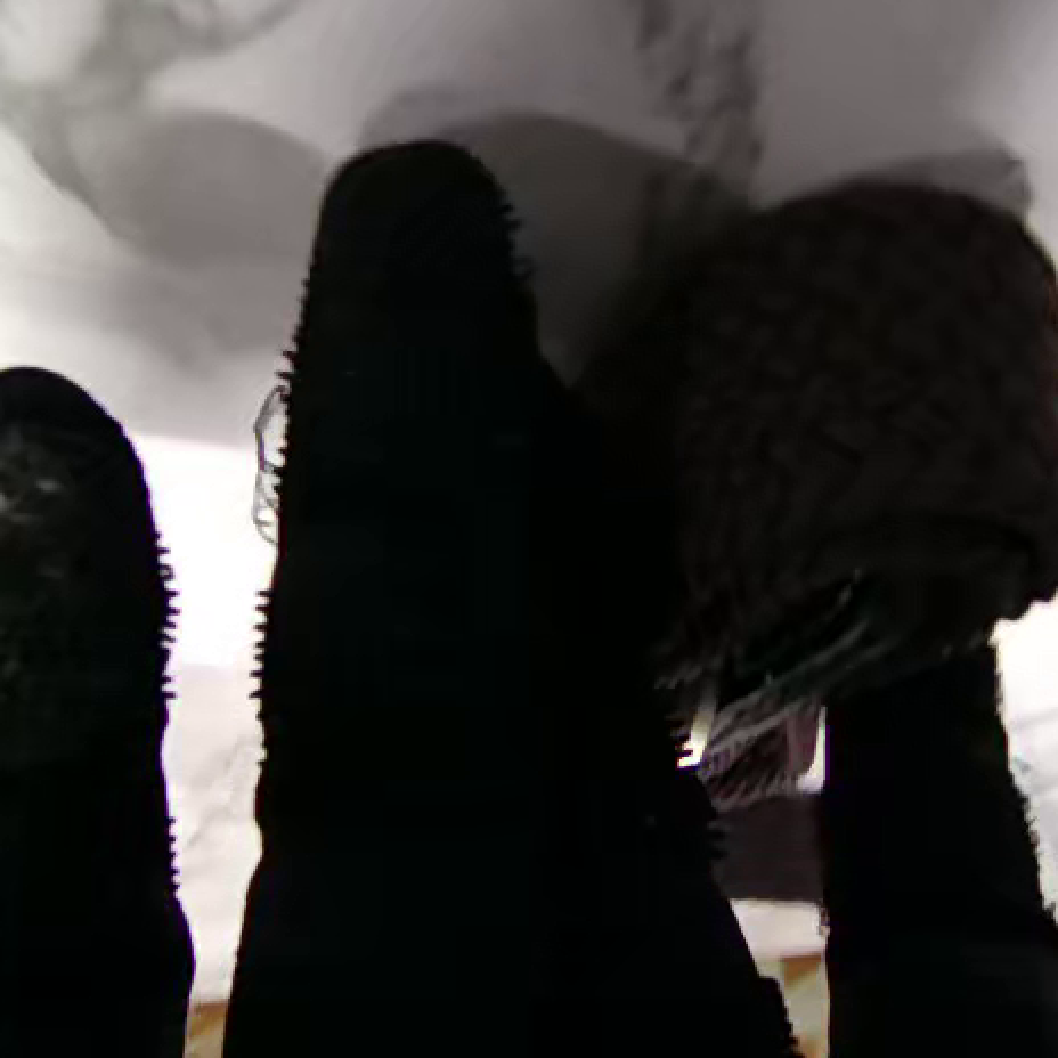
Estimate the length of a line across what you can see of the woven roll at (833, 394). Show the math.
True size ≈ 4.6 cm
Edge pixels: (781, 201), (910, 674)
Size in pixels = √((910 - 781)² + (674 - 201)²) = 490 px
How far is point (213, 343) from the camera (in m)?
0.13
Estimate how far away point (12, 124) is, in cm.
9.9
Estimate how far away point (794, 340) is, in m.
0.11
